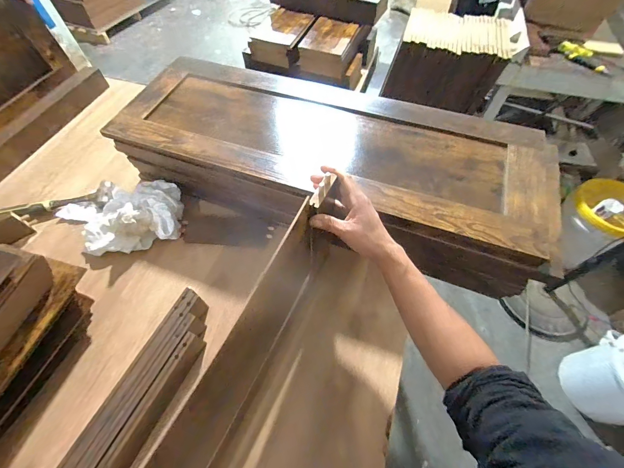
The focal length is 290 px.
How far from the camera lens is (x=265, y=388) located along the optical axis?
0.487 meters

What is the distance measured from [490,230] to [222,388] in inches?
19.86

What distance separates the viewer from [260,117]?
606 millimetres

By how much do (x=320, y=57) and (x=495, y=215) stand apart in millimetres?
1855

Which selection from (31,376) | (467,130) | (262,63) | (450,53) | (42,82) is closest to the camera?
(31,376)

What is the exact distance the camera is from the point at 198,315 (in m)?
0.540

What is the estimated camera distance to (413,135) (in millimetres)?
564

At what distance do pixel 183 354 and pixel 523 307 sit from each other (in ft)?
4.906

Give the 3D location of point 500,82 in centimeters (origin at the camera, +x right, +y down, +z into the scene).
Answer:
(76.4, -61.3, 118.0)

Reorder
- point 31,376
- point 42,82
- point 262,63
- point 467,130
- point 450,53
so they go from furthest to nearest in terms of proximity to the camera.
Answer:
1. point 262,63
2. point 450,53
3. point 42,82
4. point 467,130
5. point 31,376

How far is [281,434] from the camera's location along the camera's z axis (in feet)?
1.491

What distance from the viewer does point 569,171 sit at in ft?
4.851

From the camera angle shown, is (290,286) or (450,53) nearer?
(290,286)

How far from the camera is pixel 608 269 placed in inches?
51.88

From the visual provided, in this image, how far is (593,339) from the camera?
4.321 feet

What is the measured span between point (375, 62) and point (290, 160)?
2454 millimetres

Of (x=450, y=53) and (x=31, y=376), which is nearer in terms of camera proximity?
(x=31, y=376)

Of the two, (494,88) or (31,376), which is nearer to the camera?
(31,376)

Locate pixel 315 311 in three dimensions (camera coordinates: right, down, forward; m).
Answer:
(0.006, 0.144, 0.545)

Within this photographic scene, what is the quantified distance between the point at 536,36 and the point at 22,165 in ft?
5.859

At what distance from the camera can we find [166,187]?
26.07 inches

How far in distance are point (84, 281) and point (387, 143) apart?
0.653m

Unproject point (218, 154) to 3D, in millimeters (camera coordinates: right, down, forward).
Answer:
(-178, -151, 552)
